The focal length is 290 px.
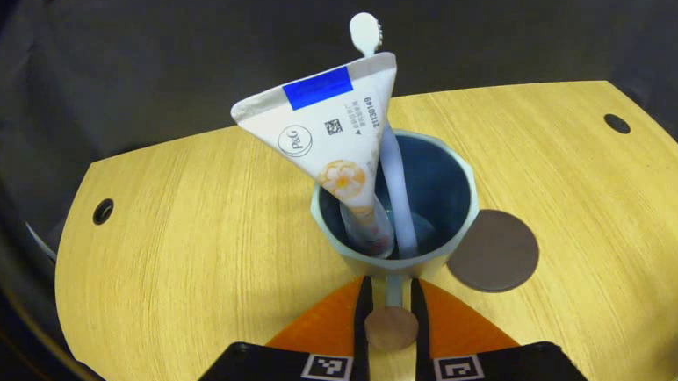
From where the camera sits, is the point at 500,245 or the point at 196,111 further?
the point at 196,111

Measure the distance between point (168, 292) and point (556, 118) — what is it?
1.538ft

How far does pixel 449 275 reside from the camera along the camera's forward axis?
0.183m

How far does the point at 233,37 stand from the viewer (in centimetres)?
23.6

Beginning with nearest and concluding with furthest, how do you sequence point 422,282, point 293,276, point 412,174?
1. point 422,282
2. point 412,174
3. point 293,276

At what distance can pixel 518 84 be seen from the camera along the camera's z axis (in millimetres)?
305

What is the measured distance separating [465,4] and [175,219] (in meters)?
0.399

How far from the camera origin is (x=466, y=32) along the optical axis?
0.244 meters

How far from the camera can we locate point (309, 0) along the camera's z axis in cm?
20.9

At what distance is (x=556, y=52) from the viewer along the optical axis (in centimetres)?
25.1

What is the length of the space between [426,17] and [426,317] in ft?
0.975

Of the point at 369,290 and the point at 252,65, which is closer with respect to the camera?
the point at 369,290

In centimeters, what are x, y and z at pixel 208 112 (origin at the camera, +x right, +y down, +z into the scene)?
(-17.0, -10.5, 31.8)

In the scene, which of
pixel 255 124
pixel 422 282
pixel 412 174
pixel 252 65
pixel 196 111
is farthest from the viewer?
pixel 196 111

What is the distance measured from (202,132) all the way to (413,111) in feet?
0.911

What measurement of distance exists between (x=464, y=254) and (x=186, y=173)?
30.5 cm

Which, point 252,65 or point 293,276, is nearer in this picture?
point 293,276

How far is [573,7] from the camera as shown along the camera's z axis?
7.27 inches

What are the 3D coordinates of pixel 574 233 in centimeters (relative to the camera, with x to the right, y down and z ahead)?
(19.4, 4.8, 17.3)

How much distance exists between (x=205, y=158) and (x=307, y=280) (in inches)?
8.34

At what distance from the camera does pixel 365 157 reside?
0.095m

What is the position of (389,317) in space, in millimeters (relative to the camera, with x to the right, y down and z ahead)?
(19, 61, 107)

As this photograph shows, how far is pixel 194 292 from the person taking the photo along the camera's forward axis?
20.7 centimetres
